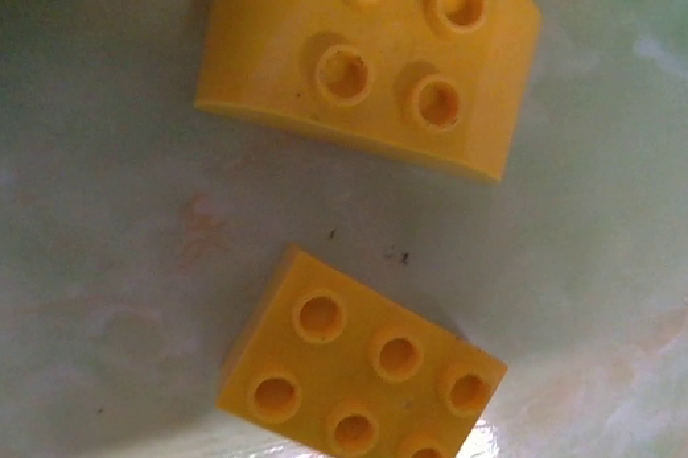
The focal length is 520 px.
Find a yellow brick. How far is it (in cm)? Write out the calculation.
Location: (332, 367)
Opposite edges: (319, 449), (398, 306)
Size in pixels = √((398 − 319)² + (449 − 306)²) = 163 px
Physical size ≈ 3.0 cm
Distance from the camera = focal length × physical size / size in pixels = 520 × 3.0 / 163 = 9.6 cm
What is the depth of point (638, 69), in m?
0.117
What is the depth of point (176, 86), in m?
0.097
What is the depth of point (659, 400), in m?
0.137
